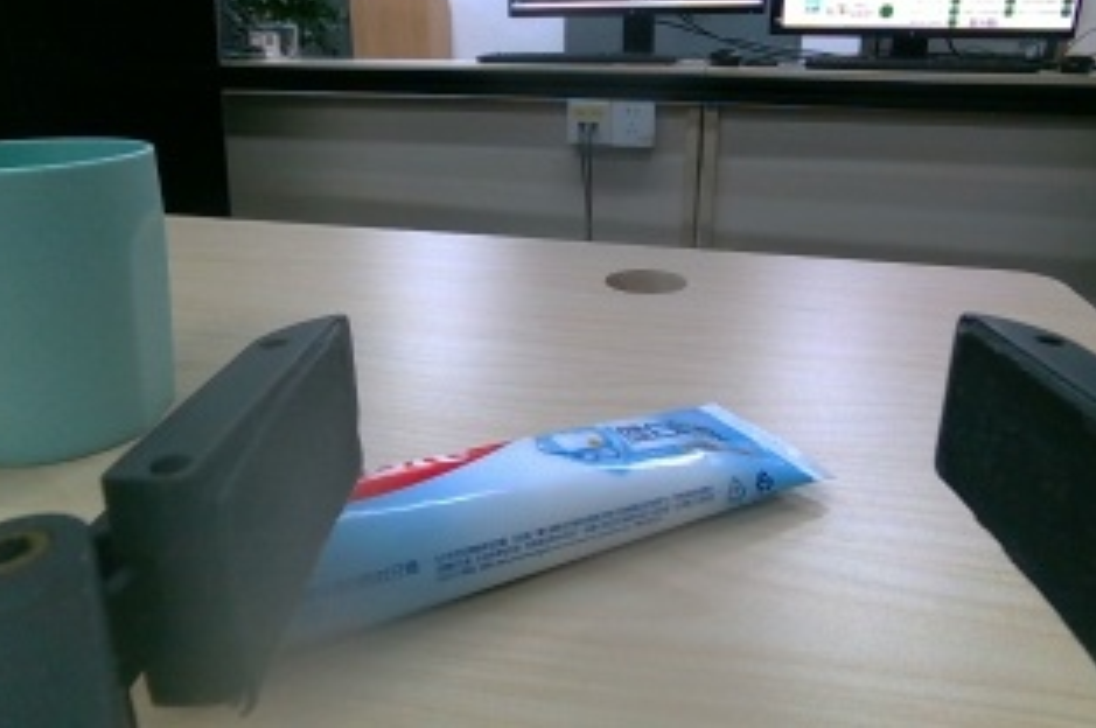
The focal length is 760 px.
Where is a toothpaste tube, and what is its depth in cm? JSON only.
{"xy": [467, 519], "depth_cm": 19.0}
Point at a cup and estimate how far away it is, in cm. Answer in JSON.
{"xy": [8, 229], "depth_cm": 22.6}
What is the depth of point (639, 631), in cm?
18.7
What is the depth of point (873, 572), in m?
0.207
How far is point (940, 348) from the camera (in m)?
0.358
